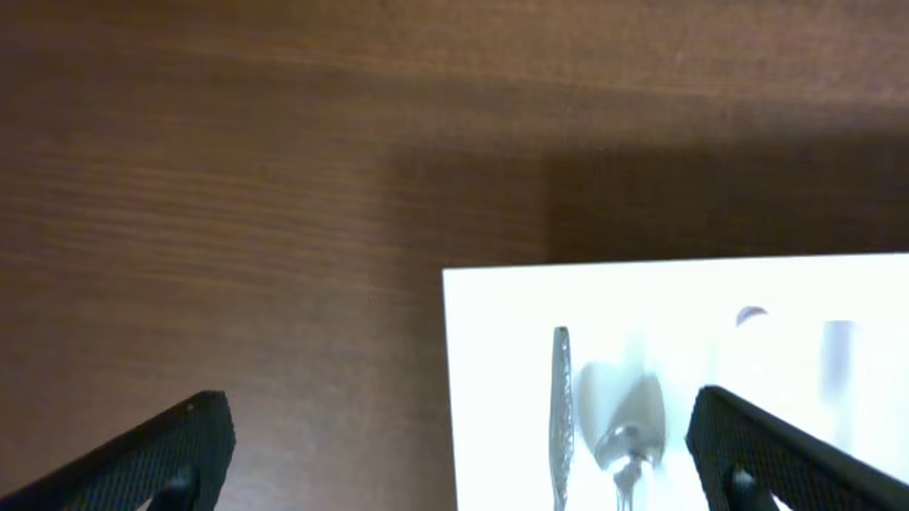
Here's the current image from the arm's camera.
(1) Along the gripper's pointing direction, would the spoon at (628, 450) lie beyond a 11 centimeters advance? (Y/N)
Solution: N
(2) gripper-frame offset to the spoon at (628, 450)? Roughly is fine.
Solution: Shift 0.07 meters to the right, 0.10 meters down and 0.08 meters forward.
